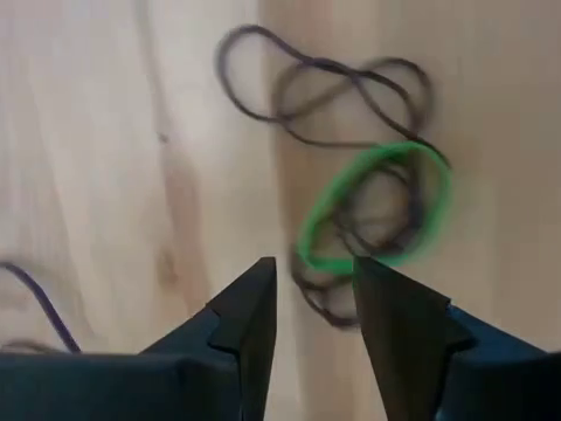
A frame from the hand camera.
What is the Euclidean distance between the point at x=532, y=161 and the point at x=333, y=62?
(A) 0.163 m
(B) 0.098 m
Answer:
(B) 0.098 m
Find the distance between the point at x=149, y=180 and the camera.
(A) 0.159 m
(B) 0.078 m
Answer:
(A) 0.159 m
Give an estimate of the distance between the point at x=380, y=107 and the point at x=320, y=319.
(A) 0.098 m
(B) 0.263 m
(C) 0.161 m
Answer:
(A) 0.098 m
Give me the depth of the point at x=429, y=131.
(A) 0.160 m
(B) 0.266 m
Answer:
(A) 0.160 m
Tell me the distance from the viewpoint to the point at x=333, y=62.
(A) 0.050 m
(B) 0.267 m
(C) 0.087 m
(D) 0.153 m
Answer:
(D) 0.153 m
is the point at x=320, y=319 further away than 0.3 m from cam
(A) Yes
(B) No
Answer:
(B) No
